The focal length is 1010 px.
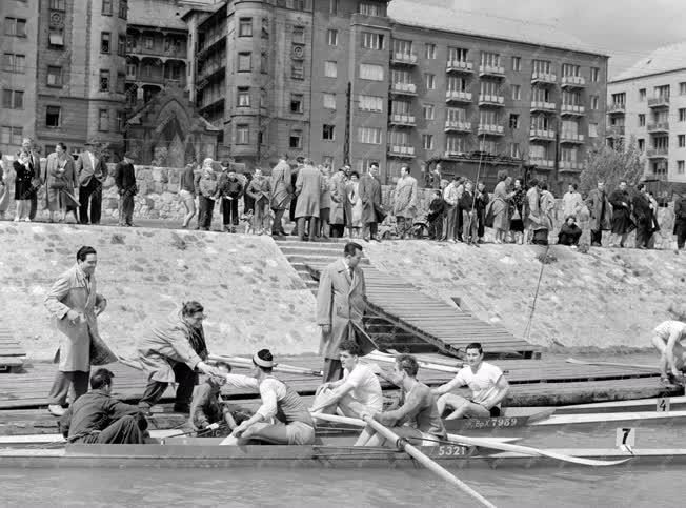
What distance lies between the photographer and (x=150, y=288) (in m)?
20.5

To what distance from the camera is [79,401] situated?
1104 cm

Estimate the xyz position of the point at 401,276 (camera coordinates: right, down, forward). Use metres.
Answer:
(1.44, 0.55, 24.89)

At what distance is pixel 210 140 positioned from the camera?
7931cm

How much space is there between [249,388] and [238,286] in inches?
322

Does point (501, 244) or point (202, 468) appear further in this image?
point (501, 244)

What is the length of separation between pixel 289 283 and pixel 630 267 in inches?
508

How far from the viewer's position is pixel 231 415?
12227mm

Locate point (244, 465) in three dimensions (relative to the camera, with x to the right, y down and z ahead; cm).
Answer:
(-109, 235, 1120)

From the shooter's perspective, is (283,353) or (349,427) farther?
(283,353)

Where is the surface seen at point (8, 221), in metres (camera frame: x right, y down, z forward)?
(-7.15, -0.70, 21.59)

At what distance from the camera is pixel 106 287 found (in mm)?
20109

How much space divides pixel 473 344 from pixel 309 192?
39.6 feet

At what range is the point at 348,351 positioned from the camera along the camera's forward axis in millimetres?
11961

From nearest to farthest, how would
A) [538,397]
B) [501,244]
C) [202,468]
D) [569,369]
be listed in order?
[202,468] < [538,397] < [569,369] < [501,244]

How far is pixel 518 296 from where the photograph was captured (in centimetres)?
2608

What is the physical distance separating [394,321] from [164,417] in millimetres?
9255

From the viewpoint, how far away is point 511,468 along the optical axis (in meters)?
12.3

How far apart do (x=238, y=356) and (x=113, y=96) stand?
6033 cm

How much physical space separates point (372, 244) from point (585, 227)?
967 cm

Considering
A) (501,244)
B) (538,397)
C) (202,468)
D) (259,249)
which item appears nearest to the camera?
(202,468)

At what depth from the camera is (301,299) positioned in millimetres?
21734
